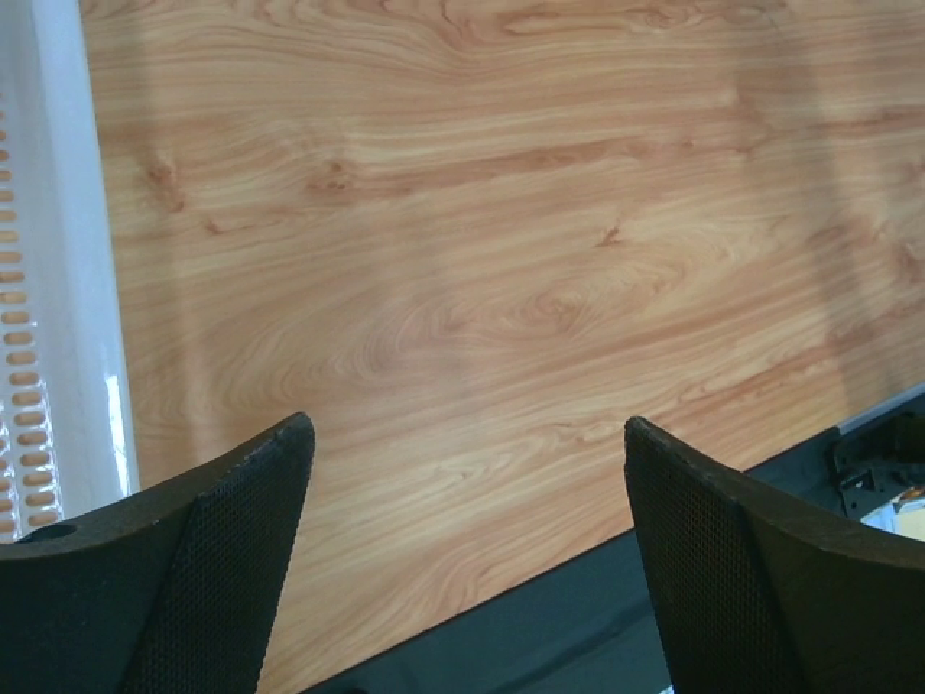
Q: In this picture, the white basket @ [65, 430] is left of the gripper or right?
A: left
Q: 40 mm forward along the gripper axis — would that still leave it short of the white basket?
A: yes
